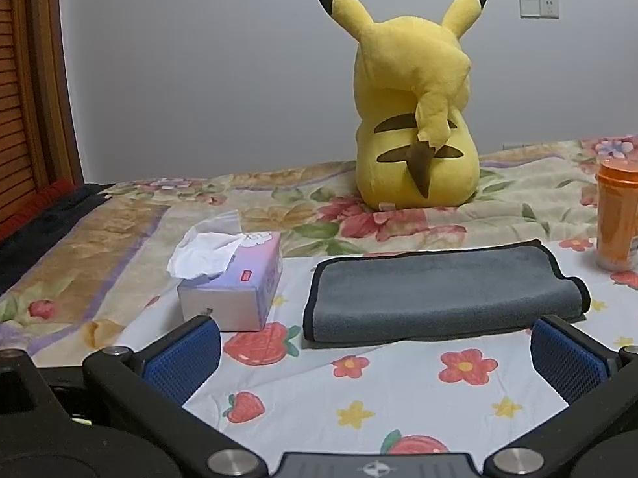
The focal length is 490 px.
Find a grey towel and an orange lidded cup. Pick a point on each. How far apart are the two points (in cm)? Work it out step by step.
Grey towel: pixel (440, 295), depth ≈ 53.5 cm
Orange lidded cup: pixel (625, 214), depth ≈ 55.9 cm
Offset in the image plane ≈ 26.0 cm
Depth offset = 55.9 − 53.5 = 2.4 cm
Straight-line distance = √(offset in the image plane² + depth offset²) = √(26.0² + 2.4²) = 26.1 cm
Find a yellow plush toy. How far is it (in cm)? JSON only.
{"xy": [414, 136], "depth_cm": 86.5}
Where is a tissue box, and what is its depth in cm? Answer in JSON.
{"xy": [235, 285], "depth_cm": 49.3}
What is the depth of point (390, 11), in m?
1.77
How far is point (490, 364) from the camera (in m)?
0.43
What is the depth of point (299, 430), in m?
0.36
